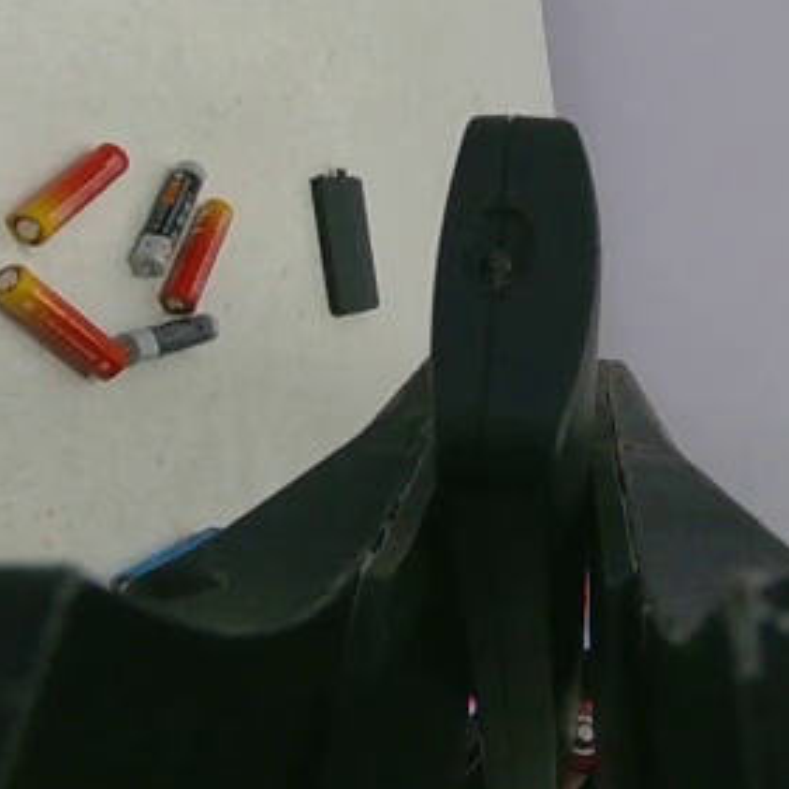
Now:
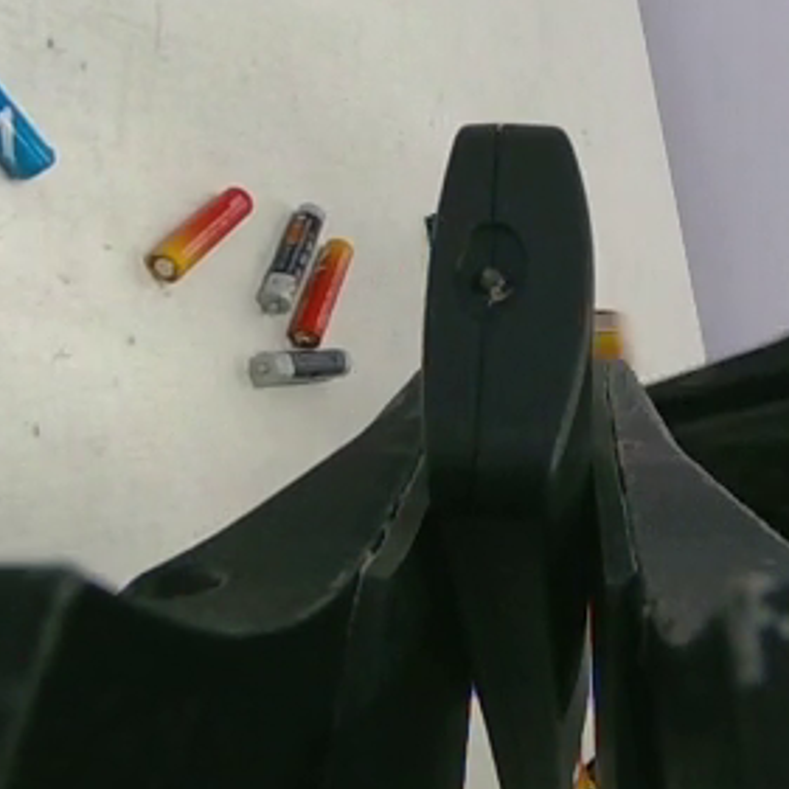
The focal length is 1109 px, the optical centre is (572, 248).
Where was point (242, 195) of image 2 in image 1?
[118, 152]
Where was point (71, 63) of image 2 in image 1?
out of view
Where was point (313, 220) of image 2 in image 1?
[192, 179]
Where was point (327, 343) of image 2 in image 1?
[200, 309]
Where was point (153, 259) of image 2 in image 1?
[15, 220]
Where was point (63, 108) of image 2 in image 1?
out of view
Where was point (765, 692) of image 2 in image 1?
on the gripper
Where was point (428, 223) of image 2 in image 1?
[313, 185]
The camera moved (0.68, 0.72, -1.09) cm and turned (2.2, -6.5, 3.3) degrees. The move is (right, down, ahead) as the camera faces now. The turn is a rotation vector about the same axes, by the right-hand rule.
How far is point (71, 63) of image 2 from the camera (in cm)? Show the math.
Match in image 1: out of view, so can't triangulate
Depth ≈ 29.1 cm
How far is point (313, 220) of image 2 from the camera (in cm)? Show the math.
Match in image 1: (192, 179)
Lens distortion: small
Without the rotation = (192, 179) rotated by (-2.2, 6.5, -3.3) degrees = (326, 241)
Parallax in y = 241 - 220 = 21 px
Pixels from centre = 241 - 248 = -7 px
Depth = (focal length * move down - pixels from centre * move ahead) / parallax = (1109 * 0.72 - (-7) * (-1.09)) / 21 = (798.48 - 7.63) / 21 = 790.85 / 21 = 37.7 cm
